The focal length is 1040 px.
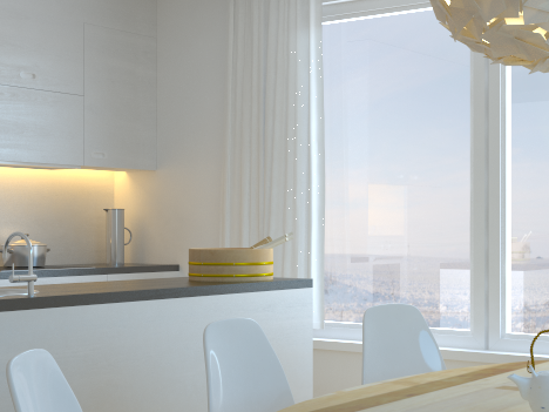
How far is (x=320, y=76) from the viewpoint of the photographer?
5922mm

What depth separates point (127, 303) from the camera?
149 inches

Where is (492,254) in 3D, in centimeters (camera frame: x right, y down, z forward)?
(113, 25, 531)

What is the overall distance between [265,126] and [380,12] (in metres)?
0.93

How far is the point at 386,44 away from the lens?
578cm

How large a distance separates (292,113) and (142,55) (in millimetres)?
1244

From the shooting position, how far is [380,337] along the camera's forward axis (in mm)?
3714

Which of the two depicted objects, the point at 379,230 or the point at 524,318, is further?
the point at 379,230

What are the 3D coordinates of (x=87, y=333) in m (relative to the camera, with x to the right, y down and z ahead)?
(-0.65, 0.44, 3.64)

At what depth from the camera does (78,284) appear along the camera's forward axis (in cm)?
424

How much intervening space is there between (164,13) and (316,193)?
66.9 inches

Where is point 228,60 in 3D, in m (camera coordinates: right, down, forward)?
(-0.27, -0.87, 6.28)

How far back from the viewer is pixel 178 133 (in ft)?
21.7

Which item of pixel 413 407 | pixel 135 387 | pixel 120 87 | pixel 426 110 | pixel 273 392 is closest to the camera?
pixel 413 407

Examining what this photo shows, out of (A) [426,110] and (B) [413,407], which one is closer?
(B) [413,407]

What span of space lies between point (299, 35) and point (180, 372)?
258 centimetres

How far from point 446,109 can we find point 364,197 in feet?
2.30

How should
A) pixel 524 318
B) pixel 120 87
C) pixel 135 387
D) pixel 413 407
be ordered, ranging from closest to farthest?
pixel 413 407, pixel 135 387, pixel 524 318, pixel 120 87

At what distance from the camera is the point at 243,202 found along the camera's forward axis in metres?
6.16

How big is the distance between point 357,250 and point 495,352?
3.47 ft

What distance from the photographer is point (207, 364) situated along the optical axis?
3033 mm

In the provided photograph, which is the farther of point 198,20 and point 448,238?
point 198,20

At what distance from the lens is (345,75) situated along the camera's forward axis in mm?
5952
